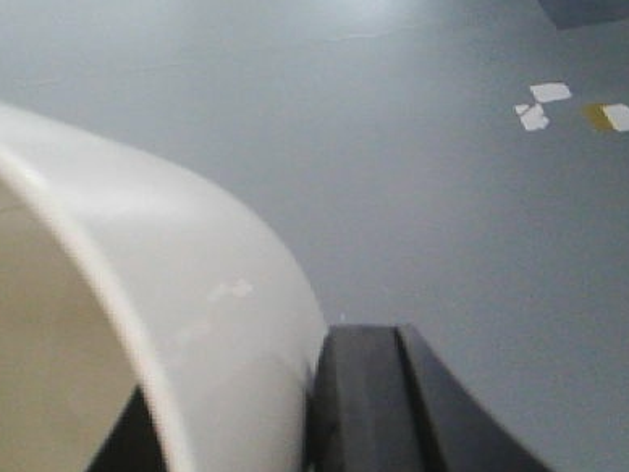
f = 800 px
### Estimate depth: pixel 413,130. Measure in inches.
59.5 in

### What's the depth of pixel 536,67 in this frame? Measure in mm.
1619 mm

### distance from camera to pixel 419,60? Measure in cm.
162.6 cm

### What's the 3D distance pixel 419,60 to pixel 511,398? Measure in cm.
75.7 cm

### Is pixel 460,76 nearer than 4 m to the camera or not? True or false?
true

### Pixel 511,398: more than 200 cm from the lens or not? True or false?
false

